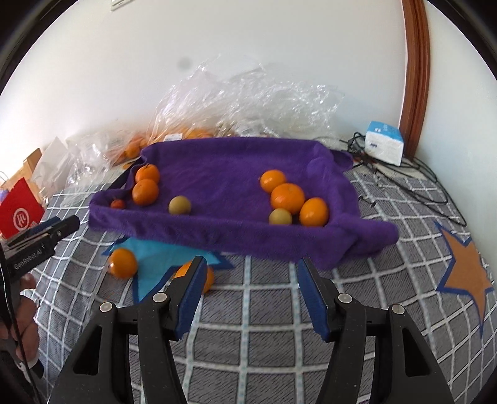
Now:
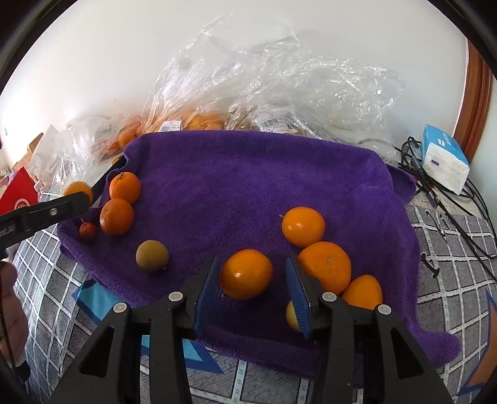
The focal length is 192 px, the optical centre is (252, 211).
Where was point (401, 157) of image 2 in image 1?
[347, 146]
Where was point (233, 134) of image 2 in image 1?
[222, 140]
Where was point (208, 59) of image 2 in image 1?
[200, 87]
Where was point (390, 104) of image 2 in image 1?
[334, 110]
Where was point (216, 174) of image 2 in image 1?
[213, 165]
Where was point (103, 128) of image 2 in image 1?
[113, 139]
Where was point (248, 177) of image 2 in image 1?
[235, 165]
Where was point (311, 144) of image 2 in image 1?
[275, 141]
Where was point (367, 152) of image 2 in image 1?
[313, 142]
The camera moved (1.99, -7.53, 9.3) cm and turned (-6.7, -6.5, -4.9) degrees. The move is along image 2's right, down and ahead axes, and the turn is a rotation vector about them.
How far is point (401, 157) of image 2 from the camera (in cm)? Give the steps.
Same point in image 1: (347, 146)
Lens distortion: too large to triangulate
Depth by eye: about 23.8 cm
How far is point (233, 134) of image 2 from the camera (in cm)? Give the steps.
Same point in image 1: (222, 140)
Lens distortion: too large to triangulate
Depth by eye: about 22.1 cm
